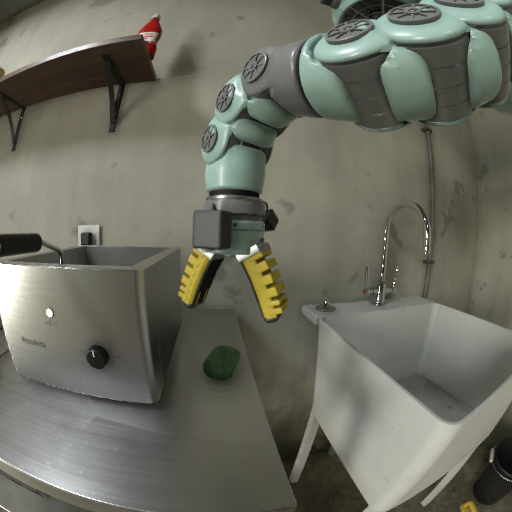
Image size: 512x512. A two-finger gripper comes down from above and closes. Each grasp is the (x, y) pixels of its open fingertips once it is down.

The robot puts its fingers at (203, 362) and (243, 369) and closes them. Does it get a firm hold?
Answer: Yes

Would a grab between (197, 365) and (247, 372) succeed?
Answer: Yes

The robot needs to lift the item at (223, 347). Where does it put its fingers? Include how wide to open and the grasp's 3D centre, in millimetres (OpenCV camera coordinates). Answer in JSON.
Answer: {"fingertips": [[201, 363], [245, 368]], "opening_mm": 79, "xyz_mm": [-58, 195, 382]}

